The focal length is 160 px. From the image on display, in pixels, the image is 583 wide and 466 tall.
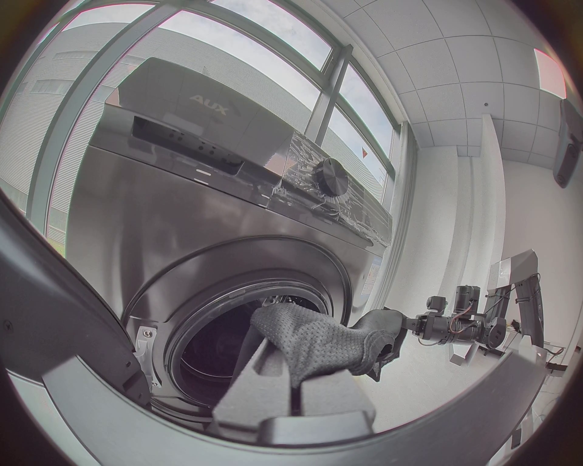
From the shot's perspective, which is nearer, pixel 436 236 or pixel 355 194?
pixel 355 194

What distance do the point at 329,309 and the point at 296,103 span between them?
4.495 ft

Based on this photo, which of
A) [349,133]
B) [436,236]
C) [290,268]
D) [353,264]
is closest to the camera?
[290,268]

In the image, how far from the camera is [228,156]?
14.4 centimetres

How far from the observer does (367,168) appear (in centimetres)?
163.3

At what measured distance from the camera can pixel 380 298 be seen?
184.1 cm

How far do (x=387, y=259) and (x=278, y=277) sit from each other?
1903mm

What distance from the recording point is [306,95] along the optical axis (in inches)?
40.95

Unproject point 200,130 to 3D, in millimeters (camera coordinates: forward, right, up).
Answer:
(120, -85, 96)

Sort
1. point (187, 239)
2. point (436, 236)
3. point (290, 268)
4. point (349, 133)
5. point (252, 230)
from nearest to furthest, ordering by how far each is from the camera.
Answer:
point (187, 239) < point (252, 230) < point (290, 268) < point (349, 133) < point (436, 236)

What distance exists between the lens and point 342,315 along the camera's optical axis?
0.342 metres

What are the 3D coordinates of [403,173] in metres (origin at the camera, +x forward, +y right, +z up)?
(1.735, 1.475, 0.780)

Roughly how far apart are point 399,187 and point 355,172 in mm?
794

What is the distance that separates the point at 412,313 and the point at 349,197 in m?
2.524

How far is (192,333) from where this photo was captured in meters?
0.157

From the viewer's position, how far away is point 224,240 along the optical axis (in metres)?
0.166

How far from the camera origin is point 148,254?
0.123m

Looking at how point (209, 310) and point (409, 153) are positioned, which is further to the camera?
point (409, 153)

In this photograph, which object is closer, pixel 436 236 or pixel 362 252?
pixel 362 252

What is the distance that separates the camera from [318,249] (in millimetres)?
249

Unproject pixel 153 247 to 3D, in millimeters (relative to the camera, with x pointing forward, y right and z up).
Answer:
(125, -136, -15)

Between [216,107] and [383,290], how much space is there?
2341 millimetres

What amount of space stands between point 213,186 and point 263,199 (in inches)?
2.21
